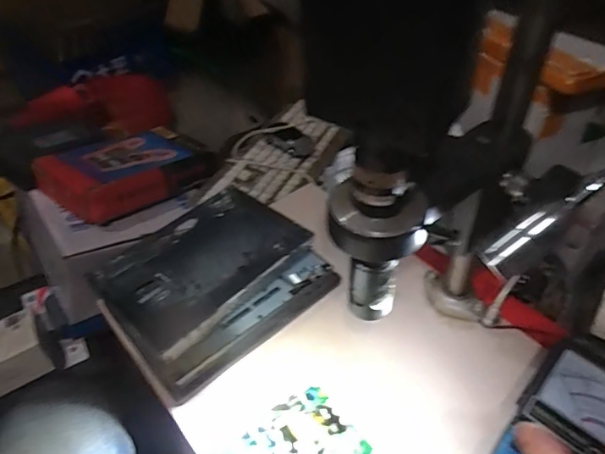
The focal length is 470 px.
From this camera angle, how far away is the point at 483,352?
1.475ft

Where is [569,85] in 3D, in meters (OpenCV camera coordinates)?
(0.396, -0.209, 0.692)

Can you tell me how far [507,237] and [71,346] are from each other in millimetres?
709

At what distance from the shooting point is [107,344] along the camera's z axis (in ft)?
2.635

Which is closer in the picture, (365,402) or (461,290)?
(365,402)

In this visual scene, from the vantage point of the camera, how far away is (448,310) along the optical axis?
47.0cm

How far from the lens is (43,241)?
0.865 m

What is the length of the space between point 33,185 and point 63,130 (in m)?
0.158

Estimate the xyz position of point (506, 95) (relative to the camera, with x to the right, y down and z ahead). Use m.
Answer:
(0.139, -0.089, 0.318)

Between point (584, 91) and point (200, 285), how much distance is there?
24.70 inches

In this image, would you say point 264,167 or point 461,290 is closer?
point 461,290

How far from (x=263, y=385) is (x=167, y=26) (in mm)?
984

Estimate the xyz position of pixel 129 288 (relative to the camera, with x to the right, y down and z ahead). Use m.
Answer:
(-0.172, 0.061, 0.478)

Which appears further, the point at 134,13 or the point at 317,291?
the point at 134,13

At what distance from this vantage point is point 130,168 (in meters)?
0.759

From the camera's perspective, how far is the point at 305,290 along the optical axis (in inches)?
18.99

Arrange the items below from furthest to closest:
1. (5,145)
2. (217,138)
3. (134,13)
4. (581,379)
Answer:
(217,138) > (134,13) > (5,145) > (581,379)

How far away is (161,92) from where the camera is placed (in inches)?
42.34

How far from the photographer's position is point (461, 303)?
46.4cm

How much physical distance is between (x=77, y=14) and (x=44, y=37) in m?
0.141

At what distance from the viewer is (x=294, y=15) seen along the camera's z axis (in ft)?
4.090

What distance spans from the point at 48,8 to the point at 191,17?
369 mm

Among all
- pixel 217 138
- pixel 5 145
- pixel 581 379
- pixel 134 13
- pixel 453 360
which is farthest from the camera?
pixel 217 138
